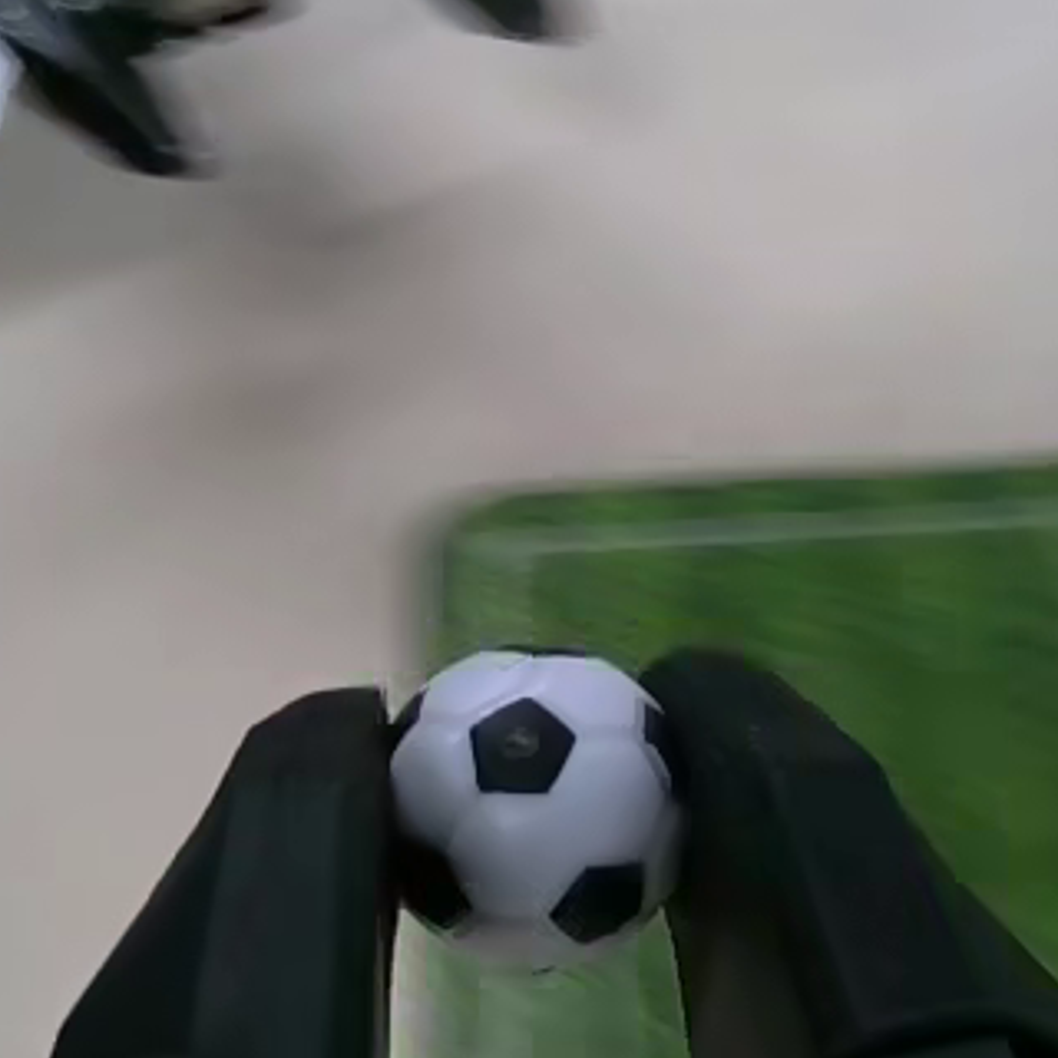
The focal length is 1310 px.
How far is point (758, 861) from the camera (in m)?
0.070
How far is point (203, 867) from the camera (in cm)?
7.1
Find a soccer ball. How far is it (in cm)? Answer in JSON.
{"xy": [540, 811], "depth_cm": 8.2}
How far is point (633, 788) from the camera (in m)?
0.083
